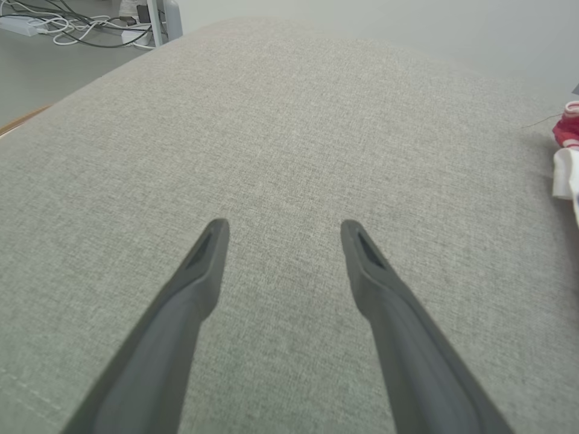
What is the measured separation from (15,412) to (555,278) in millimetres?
254

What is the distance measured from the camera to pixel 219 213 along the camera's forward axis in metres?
0.17

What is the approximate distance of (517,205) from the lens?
0.18m

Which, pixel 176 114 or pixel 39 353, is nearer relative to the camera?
pixel 39 353

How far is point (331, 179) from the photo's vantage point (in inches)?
7.29

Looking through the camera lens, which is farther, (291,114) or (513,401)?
(291,114)

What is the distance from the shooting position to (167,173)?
0.605 ft

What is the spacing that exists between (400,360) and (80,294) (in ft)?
0.47

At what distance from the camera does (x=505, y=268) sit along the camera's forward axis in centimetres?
15.4

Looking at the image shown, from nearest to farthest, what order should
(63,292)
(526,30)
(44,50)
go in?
1. (63,292)
2. (526,30)
3. (44,50)

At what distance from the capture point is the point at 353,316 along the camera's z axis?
138mm

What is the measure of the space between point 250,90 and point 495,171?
0.20 metres

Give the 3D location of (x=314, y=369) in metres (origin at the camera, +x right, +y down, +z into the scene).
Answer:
(0.011, 0.064, 0.126)

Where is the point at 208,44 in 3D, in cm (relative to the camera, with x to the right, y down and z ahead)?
(-9.0, -19.2, 32.3)

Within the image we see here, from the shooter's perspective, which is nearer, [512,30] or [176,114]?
[176,114]

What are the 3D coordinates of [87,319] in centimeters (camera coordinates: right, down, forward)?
(-9.0, 4.6, 13.4)

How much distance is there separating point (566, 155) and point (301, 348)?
20.2 cm

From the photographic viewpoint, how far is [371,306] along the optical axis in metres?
0.08

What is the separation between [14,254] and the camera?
151mm

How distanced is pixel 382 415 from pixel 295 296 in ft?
0.19

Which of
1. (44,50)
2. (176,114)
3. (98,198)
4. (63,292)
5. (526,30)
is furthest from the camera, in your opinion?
(44,50)

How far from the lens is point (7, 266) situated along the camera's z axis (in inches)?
5.81

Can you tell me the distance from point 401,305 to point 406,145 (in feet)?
0.55
